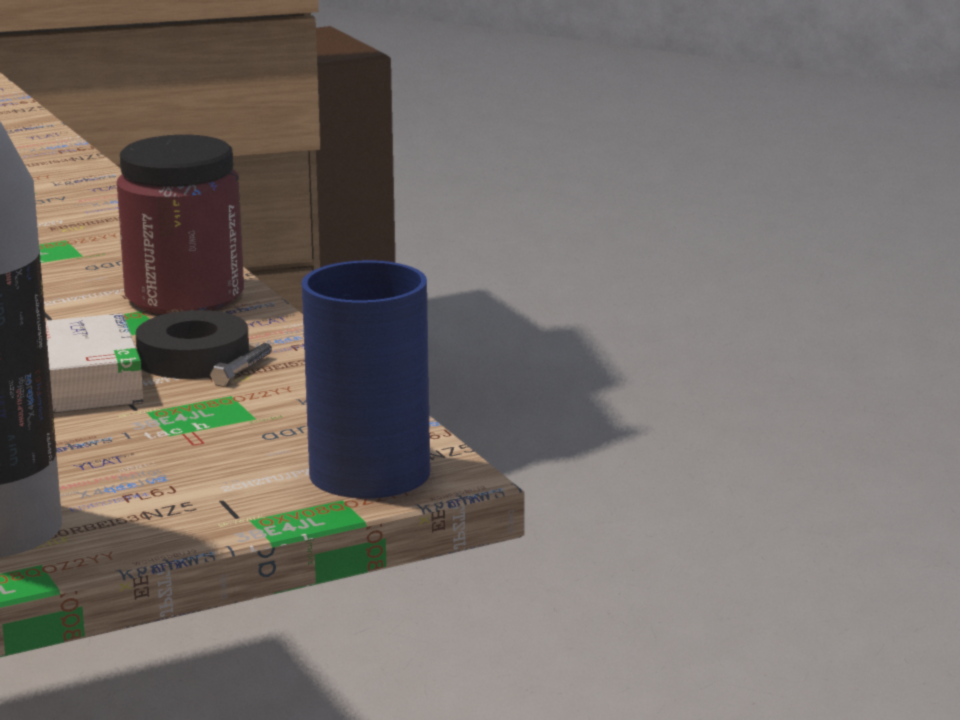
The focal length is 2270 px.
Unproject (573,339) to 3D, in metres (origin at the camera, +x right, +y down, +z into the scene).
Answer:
(0.138, -0.030, 3.355)

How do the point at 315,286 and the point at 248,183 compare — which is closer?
the point at 315,286

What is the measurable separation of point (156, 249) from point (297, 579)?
1.166ft

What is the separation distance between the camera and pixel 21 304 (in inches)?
44.09

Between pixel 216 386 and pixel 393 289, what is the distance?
18.0 centimetres

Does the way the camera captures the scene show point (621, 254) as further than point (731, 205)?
No

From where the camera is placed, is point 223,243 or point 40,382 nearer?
point 40,382

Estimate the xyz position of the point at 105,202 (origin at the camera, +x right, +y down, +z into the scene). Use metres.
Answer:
(-0.282, -0.119, 1.712)

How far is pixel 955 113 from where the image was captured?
4.50 m

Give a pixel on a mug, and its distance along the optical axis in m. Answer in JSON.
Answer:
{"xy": [367, 378], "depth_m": 1.191}

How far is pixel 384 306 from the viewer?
1.18 m

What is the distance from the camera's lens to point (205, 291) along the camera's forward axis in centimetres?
147.5

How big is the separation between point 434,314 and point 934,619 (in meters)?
1.15

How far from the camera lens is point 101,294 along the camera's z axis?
1.52 m

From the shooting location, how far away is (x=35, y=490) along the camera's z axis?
3.791ft

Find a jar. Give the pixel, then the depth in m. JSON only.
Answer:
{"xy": [180, 224], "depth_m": 1.454}

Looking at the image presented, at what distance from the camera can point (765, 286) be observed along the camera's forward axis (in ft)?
11.70

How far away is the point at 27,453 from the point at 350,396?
170mm

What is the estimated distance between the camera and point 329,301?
1180 mm
